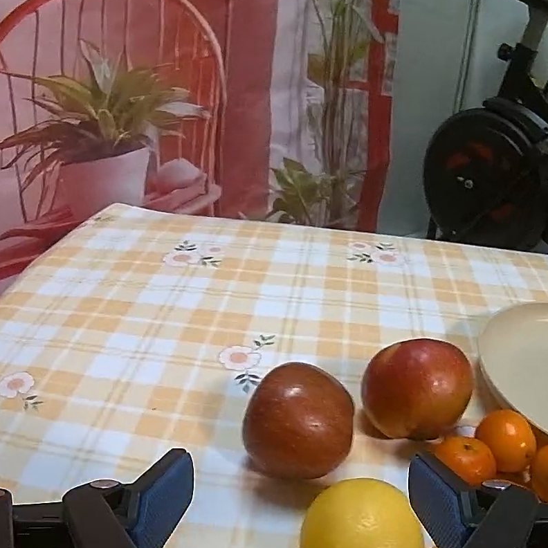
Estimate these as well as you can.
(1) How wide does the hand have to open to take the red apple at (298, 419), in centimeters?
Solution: roughly 5.6 centimeters
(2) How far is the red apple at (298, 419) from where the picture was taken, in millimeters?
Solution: roughly 251 millimeters
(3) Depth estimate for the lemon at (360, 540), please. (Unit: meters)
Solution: roughly 0.196 meters
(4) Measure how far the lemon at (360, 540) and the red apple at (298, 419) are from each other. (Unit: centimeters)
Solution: roughly 7.3 centimeters
